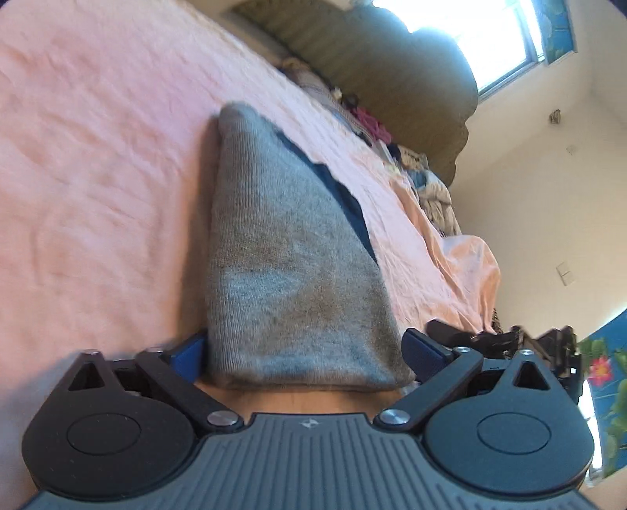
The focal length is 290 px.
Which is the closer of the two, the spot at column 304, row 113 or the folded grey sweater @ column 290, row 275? The folded grey sweater @ column 290, row 275.
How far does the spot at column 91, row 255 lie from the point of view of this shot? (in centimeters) 11.9 cm.
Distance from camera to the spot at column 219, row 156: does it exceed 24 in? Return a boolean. False
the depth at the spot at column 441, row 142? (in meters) 1.793 m.
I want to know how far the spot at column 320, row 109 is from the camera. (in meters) 0.685 m.
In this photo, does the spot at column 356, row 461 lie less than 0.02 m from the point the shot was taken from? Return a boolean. False
